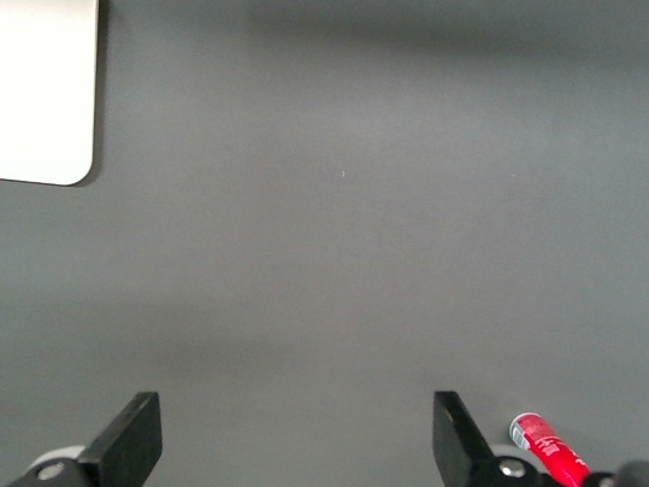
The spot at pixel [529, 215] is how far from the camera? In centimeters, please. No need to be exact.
It's roughly 60 cm from the lens.
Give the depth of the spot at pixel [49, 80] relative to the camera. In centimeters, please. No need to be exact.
The camera is 54 cm from the spot at pixel [49, 80].
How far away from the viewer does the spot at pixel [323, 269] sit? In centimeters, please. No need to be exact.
Close to 60 cm.
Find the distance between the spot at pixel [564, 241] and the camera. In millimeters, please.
It's about 612 mm away.
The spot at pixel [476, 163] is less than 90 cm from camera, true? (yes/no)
yes
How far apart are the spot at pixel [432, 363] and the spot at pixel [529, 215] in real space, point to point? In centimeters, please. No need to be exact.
Estimated: 23 cm.
